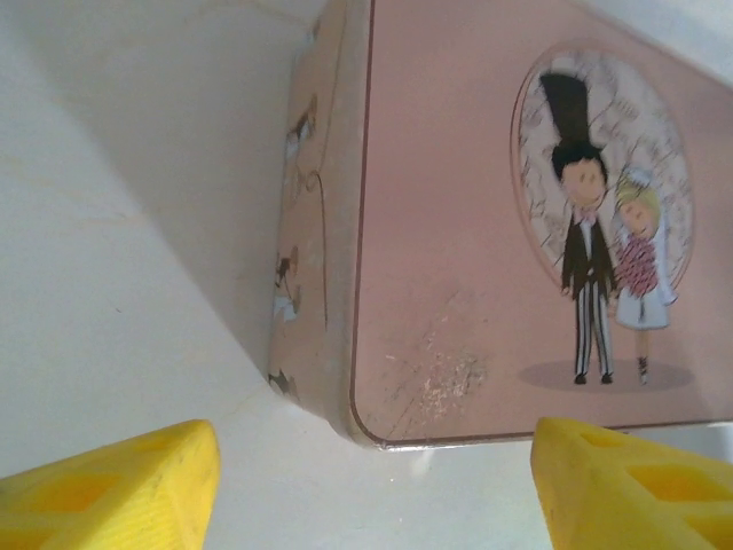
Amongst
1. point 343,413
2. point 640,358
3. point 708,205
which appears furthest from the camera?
point 708,205

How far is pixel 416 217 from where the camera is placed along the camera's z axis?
0.462 feet

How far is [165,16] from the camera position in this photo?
19.3cm

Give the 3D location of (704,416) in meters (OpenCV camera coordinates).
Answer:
(0.153, 0.064, 0.201)

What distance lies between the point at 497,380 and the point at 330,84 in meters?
0.118

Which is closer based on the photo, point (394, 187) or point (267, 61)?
point (394, 187)

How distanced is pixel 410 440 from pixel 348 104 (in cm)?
10.5

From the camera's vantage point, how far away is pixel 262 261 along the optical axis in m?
0.203

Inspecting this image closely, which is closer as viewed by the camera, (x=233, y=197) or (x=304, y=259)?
(x=304, y=259)

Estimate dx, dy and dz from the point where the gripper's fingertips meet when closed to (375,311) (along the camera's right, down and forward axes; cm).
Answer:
(0.1, -2.4, 3.9)

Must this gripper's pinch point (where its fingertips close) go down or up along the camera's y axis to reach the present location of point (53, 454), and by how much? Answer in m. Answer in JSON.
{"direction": "down", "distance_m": 0.030}

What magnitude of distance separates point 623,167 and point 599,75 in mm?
41

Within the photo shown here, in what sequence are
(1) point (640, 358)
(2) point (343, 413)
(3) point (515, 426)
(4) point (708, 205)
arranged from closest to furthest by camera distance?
(2) point (343, 413)
(3) point (515, 426)
(1) point (640, 358)
(4) point (708, 205)

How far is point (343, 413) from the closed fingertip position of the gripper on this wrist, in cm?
3.5

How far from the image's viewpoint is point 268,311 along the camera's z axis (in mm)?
202

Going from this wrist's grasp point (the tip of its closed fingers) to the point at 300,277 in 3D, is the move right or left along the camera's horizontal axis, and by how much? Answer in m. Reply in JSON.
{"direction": "left", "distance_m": 0.027}

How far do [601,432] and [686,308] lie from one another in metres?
0.161

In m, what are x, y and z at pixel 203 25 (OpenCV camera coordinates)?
(-0.073, -0.111, 0.200)

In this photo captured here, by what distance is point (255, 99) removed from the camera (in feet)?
0.681

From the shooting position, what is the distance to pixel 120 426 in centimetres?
17.2

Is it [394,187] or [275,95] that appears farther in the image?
[275,95]

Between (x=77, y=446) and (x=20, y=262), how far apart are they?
0.231 feet

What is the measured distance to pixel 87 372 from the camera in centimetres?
16.8

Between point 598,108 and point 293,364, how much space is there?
163 millimetres

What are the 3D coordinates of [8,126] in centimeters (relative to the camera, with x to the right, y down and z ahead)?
(-13.2, -5.4, 16.4)

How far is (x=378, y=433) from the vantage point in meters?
0.129

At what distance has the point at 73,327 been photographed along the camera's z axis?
0.167 meters
